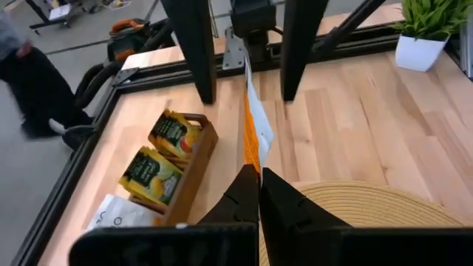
Prompt: Check whether the yellow tea sachet located at [173, 136] measures more than 3.4 centimeters from side to side.
Response: yes

Prompt: How far back from the lens is the yellow tea sachet located at [173, 136] in cm?
Response: 39.2 centimeters

